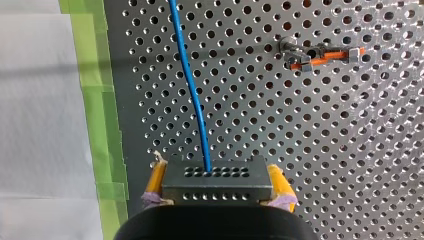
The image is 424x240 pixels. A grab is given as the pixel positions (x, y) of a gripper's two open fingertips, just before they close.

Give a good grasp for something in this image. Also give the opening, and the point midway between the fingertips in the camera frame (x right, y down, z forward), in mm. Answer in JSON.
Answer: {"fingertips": [[316, 30], [318, 80]], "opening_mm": 32, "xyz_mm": [67, -46, 194]}

